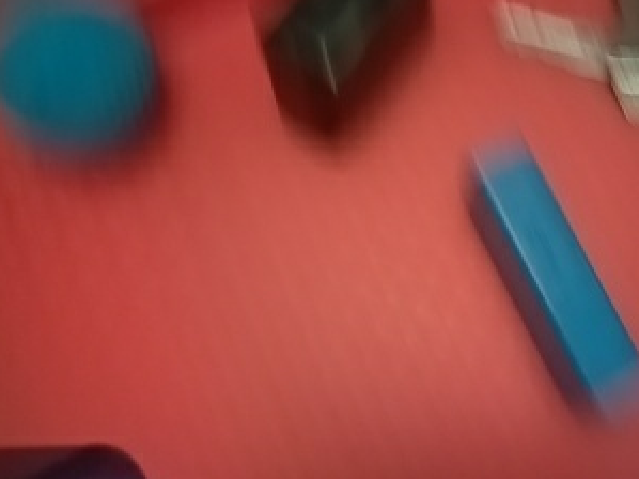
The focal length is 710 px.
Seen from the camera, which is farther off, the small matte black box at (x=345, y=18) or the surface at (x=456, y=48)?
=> surface at (x=456, y=48)
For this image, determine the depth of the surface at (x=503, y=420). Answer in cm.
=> 17.6
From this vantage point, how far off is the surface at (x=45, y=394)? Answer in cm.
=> 19.1
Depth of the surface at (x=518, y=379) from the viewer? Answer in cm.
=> 17.7
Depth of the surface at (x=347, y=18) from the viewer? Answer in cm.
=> 15.8
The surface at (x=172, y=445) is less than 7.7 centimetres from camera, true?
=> No
